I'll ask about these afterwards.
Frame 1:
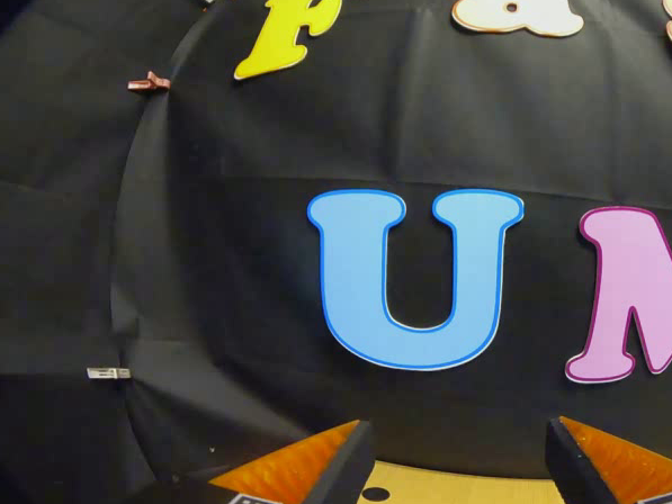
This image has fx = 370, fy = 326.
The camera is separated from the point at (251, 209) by 65.7 cm.
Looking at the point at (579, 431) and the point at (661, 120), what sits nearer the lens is the point at (579, 431).
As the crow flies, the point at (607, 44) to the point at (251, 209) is 70.2 cm.
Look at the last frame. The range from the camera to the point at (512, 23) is 44.1 cm.
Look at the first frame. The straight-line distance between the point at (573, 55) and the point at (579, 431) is 59.6 cm.
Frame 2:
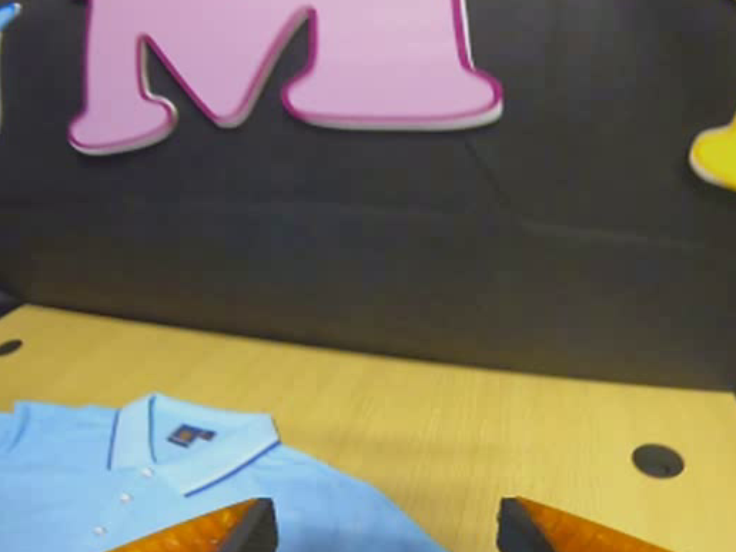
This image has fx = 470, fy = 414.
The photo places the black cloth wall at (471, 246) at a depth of 44.5 cm.
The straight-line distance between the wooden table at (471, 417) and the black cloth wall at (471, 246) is 20.9 cm.
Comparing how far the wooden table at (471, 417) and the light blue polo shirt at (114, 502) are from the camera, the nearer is the light blue polo shirt.
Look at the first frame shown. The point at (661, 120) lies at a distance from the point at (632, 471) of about 56.6 cm.
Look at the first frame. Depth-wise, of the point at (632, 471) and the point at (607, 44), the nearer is the point at (632, 471).
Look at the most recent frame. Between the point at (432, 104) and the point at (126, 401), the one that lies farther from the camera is the point at (126, 401).
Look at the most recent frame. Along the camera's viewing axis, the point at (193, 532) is 10.8 cm out.
